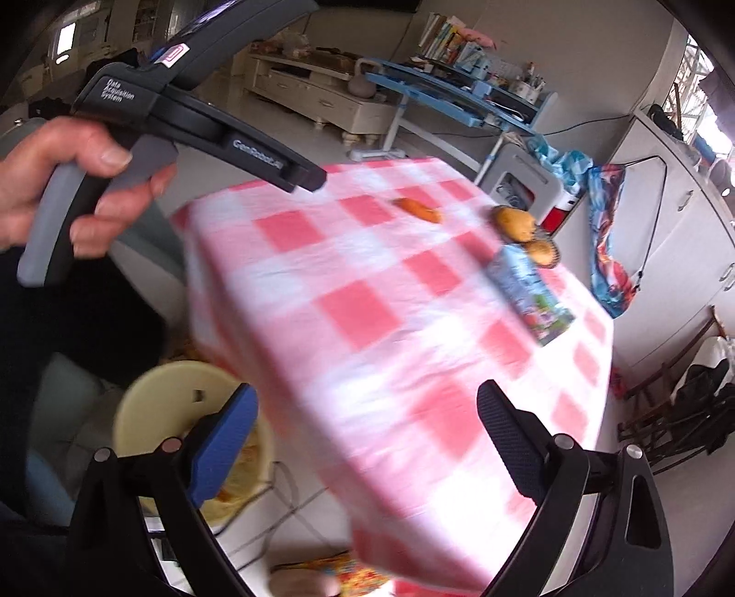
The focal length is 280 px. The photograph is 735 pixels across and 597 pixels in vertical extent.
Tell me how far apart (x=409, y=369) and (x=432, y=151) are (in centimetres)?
161.1

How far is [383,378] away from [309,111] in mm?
1857

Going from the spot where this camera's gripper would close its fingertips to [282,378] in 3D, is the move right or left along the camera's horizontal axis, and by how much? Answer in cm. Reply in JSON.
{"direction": "left", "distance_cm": 6.1}

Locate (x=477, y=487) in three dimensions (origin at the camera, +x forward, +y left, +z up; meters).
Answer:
(0.161, -0.077, -0.129)

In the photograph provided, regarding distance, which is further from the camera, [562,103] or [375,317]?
[562,103]

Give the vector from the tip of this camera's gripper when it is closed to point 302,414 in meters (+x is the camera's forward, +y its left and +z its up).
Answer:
(0.049, 0.047, -0.036)

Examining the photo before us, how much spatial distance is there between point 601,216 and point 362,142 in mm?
1379

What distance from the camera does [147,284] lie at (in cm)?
38.2

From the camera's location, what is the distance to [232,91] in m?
1.78

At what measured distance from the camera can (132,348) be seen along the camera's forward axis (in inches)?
10.94

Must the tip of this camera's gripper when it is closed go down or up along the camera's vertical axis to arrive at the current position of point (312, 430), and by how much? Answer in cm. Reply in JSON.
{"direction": "down", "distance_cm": 4.6}

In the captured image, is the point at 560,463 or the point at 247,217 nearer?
the point at 560,463

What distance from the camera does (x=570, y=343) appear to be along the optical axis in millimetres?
298

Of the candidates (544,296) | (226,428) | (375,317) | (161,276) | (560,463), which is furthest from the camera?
(161,276)

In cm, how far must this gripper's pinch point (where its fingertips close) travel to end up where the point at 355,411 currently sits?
5.8

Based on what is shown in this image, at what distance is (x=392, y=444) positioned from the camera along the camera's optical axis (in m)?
0.17

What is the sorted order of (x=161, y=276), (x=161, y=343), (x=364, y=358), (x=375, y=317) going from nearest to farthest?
(x=364, y=358)
(x=375, y=317)
(x=161, y=343)
(x=161, y=276)

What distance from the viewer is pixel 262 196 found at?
0.914ft

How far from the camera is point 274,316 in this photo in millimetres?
201

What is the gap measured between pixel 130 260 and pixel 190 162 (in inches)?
39.74

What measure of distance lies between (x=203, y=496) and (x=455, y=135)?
1.66 metres

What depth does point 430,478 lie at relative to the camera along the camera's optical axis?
160mm

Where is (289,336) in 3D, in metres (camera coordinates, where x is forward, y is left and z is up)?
(0.195, 0.058, -0.020)

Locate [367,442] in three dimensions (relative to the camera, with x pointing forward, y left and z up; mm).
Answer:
(166, 1, -86)

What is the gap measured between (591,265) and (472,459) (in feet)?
3.81

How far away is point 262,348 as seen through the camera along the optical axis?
0.619ft

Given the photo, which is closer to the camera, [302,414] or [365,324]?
[302,414]
